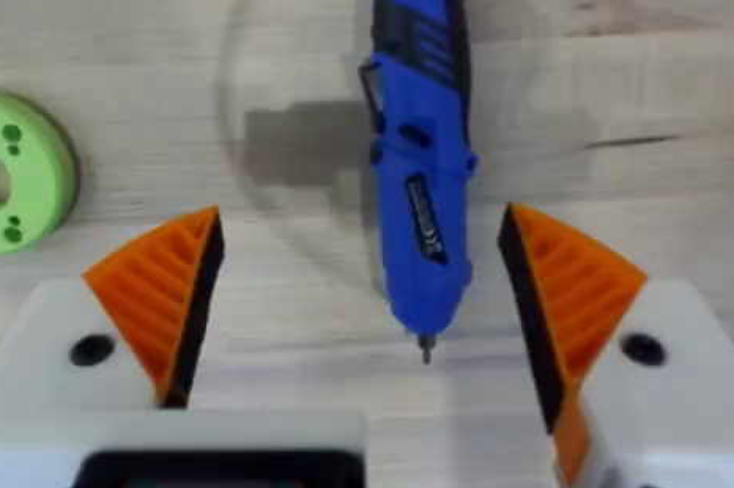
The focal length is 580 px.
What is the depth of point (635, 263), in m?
0.35
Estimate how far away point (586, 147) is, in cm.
32.6
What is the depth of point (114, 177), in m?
0.33
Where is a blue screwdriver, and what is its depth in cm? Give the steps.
Pixel: (416, 68)
Edge pixels: (371, 153), (468, 147)
Span in the image = √((468 − 371)² + (153 − 147)²) = 97 px
Real span ≈ 4.9 cm
Depth = focal length × real span / span in the image = 580 × 4.9 / 97 = 29.3 cm
